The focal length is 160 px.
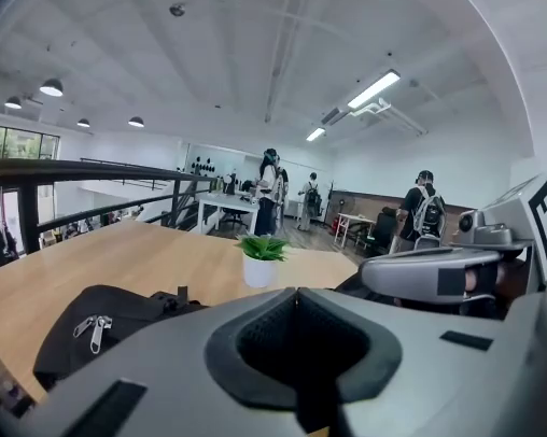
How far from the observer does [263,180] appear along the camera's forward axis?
2173mm

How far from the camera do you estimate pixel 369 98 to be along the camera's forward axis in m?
1.940

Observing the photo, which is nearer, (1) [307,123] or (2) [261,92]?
(2) [261,92]

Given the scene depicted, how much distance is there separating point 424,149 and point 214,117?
5943 mm

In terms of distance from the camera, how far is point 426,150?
2.036 meters

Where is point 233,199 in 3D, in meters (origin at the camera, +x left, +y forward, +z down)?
(0.636, 2.524, -0.292)

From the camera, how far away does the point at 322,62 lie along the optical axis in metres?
2.022

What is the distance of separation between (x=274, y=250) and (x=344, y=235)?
3.546m

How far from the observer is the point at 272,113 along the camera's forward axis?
171.36 inches

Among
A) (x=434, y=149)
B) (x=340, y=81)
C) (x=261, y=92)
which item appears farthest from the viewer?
(x=261, y=92)

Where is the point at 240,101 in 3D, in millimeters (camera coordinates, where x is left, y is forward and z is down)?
(1019, 4017, -3326)

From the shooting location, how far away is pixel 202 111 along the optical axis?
4.704 metres

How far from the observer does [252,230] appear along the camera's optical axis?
7.049ft

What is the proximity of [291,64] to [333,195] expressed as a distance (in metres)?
4.017

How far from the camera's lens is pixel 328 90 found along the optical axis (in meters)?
2.754

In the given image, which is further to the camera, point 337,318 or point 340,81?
point 340,81

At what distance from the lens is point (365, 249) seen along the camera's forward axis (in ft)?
11.179

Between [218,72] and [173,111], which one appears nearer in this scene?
[218,72]

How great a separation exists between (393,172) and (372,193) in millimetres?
756

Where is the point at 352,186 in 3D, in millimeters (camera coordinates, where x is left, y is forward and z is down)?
(-2247, 4224, -904)

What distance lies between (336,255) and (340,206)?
4122 mm

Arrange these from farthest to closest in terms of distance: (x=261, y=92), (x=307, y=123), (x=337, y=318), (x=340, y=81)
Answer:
(x=307, y=123)
(x=261, y=92)
(x=340, y=81)
(x=337, y=318)

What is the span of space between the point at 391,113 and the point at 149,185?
717.5 cm
